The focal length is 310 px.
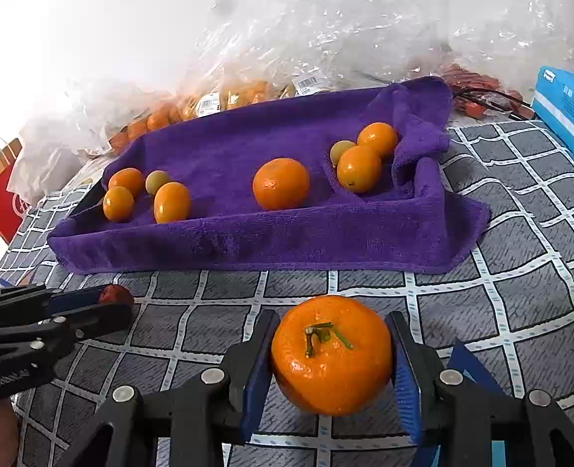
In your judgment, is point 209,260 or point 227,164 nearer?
point 209,260

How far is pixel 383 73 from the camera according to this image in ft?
1.039

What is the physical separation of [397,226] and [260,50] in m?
0.369

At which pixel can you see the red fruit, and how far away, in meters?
[117,295], 0.173 meters

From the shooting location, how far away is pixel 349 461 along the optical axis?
9.2 centimetres

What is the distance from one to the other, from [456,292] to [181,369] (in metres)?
0.150

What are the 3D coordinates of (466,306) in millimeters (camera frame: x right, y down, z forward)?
(87, 36, 127)

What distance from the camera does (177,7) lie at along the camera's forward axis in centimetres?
40.6

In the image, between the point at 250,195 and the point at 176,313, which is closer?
the point at 176,313

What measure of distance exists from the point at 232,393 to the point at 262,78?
431 millimetres

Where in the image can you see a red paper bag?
(4, 192)

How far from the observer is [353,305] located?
0.322 ft

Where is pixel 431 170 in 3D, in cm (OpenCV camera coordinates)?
(8.3, -3.7, 16.2)

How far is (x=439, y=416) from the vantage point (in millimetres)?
60

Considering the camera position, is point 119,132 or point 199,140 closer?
point 199,140

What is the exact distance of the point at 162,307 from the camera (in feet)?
0.600

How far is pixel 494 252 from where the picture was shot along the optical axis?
0.471 ft

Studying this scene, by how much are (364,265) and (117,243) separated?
0.170 meters

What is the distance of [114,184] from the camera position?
0.928ft

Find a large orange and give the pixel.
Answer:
(332, 354)
